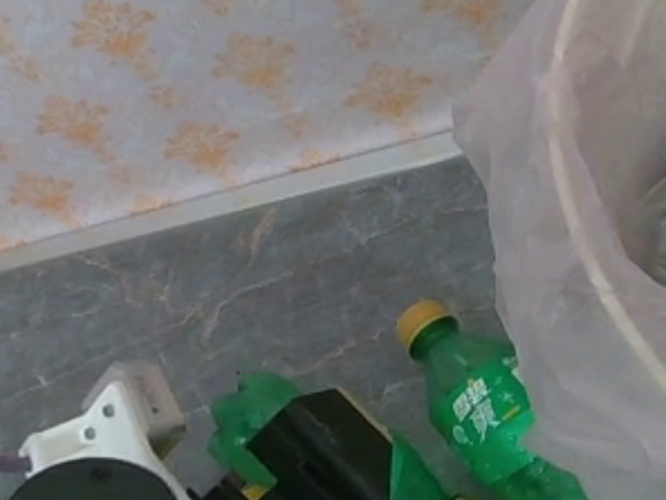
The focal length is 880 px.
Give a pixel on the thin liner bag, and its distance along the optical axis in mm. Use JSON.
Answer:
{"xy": [548, 350], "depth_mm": 204}

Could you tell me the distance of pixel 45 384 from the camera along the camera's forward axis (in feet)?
2.044

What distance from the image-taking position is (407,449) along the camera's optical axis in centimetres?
46.2

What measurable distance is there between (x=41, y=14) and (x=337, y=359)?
0.283 meters

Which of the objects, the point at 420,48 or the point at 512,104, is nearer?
the point at 512,104

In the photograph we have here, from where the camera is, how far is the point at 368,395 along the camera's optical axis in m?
0.534

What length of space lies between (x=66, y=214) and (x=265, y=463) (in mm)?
392

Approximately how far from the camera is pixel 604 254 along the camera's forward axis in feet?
0.651

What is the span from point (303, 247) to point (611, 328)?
0.421 m

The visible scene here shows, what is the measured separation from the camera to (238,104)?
60.2cm

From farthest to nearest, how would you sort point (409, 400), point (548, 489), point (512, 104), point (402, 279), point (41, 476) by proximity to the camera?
point (402, 279), point (409, 400), point (548, 489), point (41, 476), point (512, 104)

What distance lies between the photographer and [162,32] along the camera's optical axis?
1.776 feet

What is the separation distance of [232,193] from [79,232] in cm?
13.8

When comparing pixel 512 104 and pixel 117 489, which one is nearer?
pixel 512 104

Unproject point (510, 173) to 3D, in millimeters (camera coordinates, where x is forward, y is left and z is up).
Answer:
(230, -45, 20)

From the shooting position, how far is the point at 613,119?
0.267m

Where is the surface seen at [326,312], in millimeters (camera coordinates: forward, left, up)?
(572, 6, -40)

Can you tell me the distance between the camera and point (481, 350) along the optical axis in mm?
466
